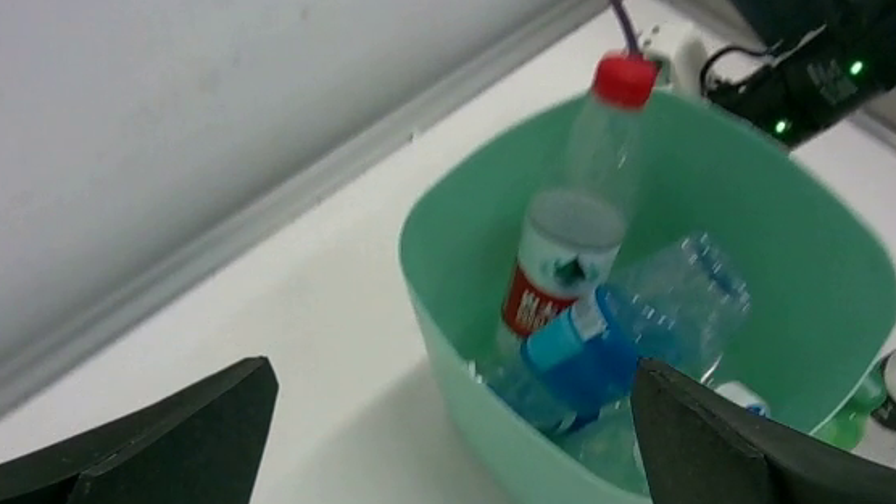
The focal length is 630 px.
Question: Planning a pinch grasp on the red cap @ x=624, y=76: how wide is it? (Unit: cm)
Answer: 3.0

